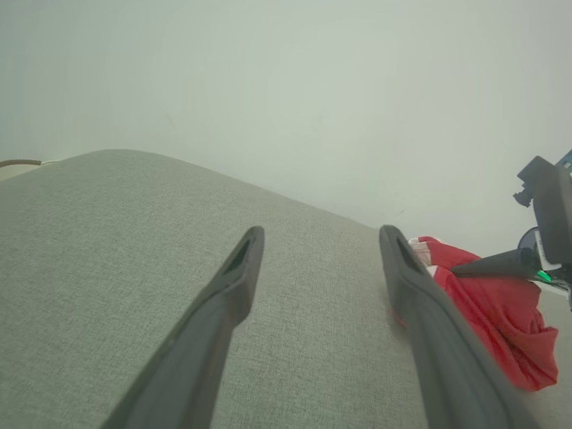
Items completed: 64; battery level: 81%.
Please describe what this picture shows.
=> Two grey gripper fingers extend over a plain grey surface, with a crumpled red item and a dark mechanical device at the right against a pale background.
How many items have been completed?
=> A total of 64 items have been completed.
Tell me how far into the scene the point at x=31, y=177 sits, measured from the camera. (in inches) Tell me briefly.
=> Close to 15.1 in.
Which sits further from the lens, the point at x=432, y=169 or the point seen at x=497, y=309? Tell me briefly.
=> The point at x=432, y=169.
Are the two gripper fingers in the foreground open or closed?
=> The two gripper fingers are open, with a gap between them.
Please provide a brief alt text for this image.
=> Gripper fingers over a grey surface, red item at right
